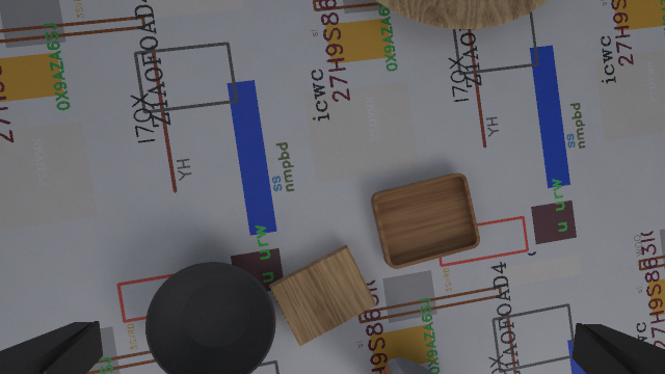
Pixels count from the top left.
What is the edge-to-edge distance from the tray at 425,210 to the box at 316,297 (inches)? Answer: 1 inch
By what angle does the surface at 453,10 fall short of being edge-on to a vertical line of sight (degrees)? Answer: 69°
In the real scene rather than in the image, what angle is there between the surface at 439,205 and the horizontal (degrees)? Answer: 0°
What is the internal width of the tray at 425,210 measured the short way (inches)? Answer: 2 inches
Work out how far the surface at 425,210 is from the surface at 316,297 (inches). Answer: 4 inches
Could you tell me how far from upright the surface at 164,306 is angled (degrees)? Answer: 40°
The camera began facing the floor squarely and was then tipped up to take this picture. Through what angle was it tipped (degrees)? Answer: 7°
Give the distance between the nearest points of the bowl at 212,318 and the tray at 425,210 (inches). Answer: 4 inches
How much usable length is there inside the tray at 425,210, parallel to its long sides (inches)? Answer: 3 inches
